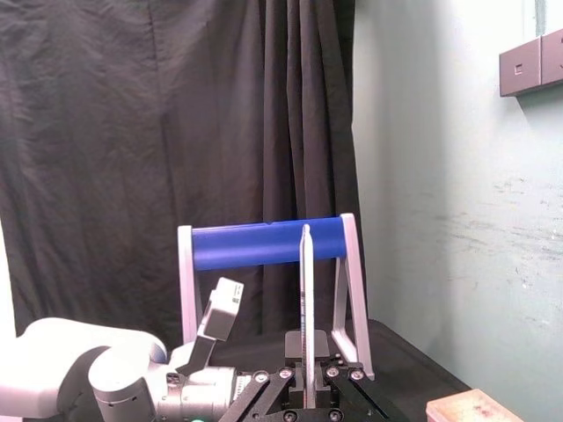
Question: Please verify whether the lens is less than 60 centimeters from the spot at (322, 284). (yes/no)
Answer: No.

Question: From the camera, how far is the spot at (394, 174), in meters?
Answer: 1.176

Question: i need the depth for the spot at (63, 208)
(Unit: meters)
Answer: 1.321

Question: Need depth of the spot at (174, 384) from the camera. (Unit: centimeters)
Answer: 35.8

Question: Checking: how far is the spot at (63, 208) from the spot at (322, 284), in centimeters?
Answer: 103.8

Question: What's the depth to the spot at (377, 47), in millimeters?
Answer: 1188

